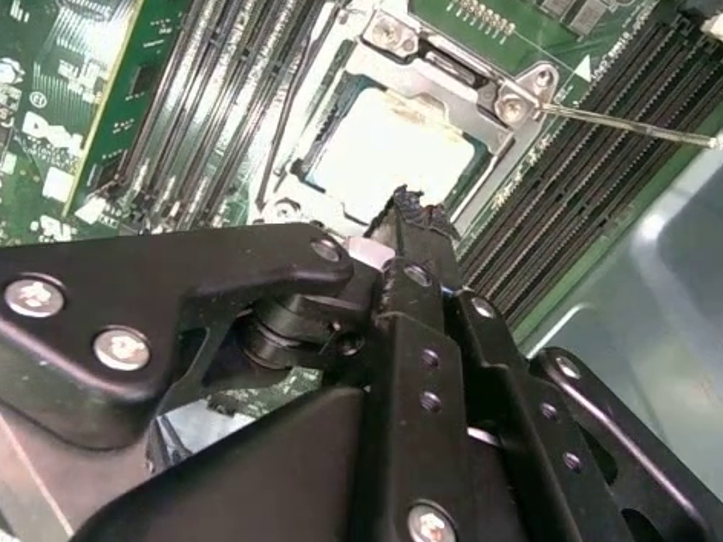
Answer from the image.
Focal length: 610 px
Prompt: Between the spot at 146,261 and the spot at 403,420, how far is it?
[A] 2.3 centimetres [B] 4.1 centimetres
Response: B

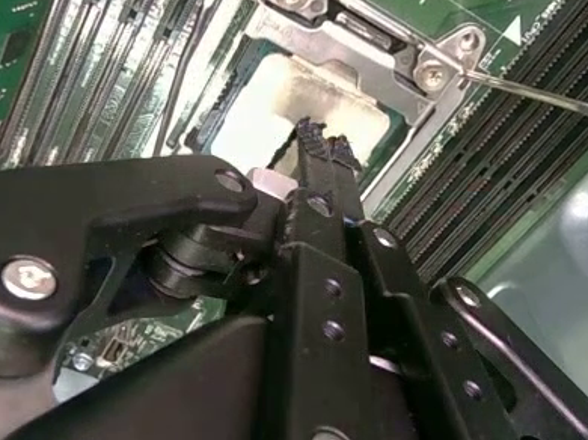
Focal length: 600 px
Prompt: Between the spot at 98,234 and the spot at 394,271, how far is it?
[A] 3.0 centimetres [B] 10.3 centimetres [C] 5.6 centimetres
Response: C

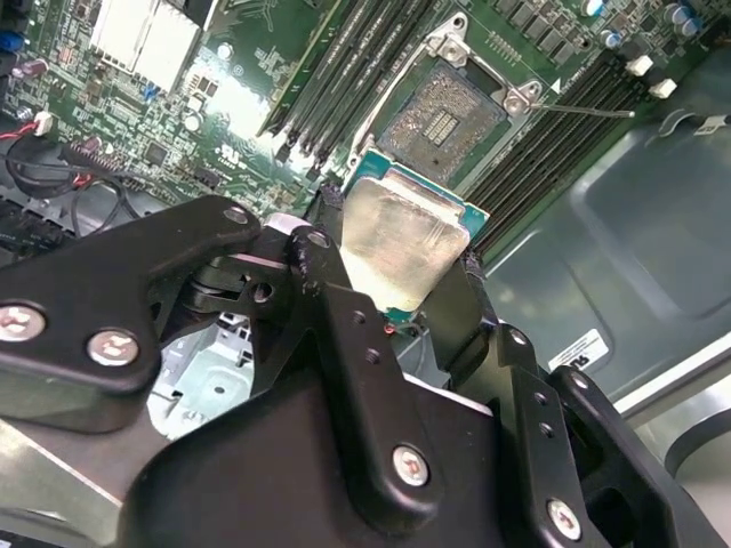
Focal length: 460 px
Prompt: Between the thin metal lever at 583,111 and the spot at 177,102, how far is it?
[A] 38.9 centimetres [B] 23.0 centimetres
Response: B

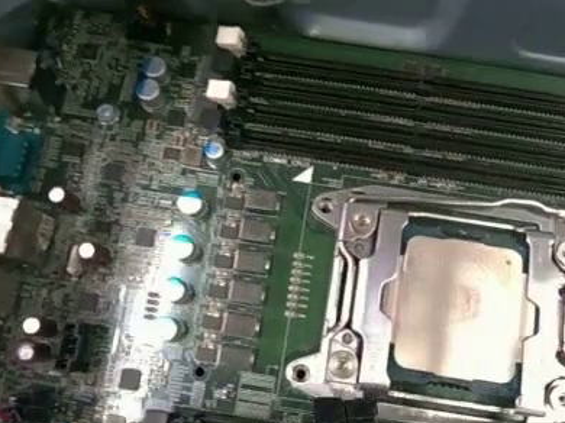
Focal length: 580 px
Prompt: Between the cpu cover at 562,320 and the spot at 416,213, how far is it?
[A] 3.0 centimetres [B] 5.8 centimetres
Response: B

